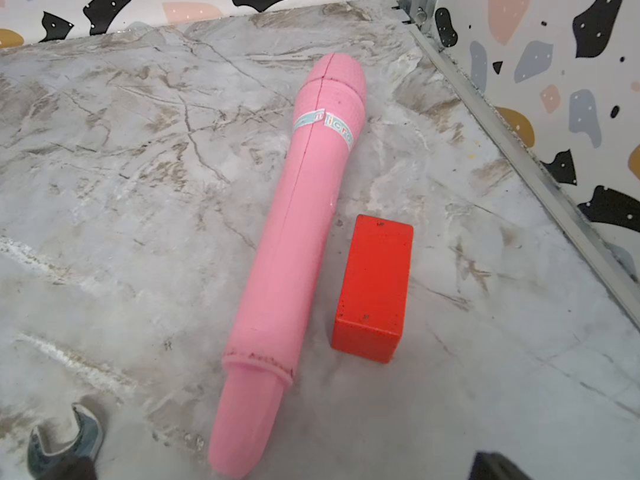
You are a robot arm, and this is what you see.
the red block longest visible dimension:
6.2 centimeters
the red block_width:
2.8 centimeters
depth reading for the pink cylinder:
17.9 centimeters
measured depth of the red block:
17.6 centimeters
straight-line distance the pink cylinder at (296, 264) to the red block at (372, 288):
3.5 centimeters
